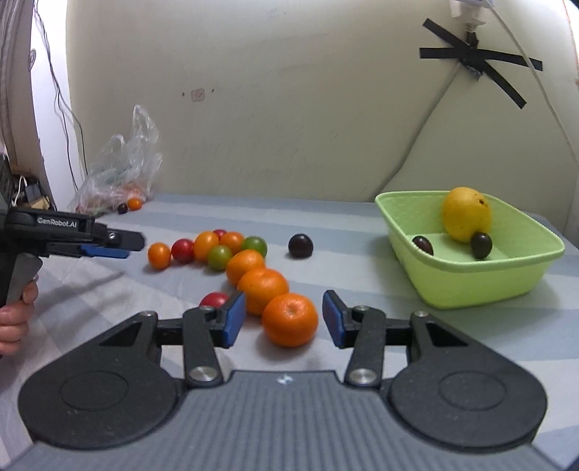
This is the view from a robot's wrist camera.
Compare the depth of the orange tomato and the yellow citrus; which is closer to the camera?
the yellow citrus
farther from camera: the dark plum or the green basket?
the dark plum
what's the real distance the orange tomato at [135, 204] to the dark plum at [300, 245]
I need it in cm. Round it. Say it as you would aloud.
forty-three centimetres
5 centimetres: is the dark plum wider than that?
no
